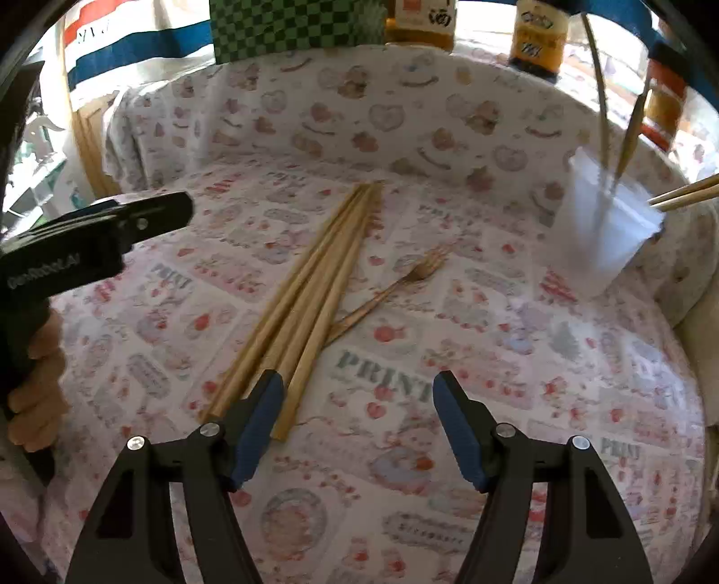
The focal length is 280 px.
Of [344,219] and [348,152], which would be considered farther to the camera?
[348,152]

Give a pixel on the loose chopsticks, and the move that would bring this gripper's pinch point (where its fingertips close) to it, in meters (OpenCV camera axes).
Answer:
(310, 287), offset (-0.032, -0.046, 0.044)

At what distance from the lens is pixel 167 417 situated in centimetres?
11.5

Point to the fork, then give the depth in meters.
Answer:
(420, 272), 0.187 meters

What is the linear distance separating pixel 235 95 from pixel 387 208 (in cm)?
25.5

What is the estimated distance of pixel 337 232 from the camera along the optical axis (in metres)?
0.211

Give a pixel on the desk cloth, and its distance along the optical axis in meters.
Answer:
(449,314), 0.165 meters

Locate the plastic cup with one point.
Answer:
(606, 224)

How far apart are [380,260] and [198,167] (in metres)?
0.367

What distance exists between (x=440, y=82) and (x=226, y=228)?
24.1cm

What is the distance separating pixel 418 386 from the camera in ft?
0.445

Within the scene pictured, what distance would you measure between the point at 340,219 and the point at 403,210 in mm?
58

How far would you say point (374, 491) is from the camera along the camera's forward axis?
4.03 inches

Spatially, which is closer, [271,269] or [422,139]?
[271,269]

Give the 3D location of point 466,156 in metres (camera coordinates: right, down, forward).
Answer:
(0.111, -0.152, 0.241)

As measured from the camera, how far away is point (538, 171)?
8.59 inches

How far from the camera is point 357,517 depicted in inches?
3.71

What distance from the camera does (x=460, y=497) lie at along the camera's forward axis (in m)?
0.099

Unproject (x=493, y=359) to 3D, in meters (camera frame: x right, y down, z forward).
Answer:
(0.078, 0.033, 0.146)

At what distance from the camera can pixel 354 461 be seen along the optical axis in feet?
0.365

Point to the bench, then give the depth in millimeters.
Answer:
(561, 382), 134 millimeters

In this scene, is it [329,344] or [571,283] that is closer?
[329,344]
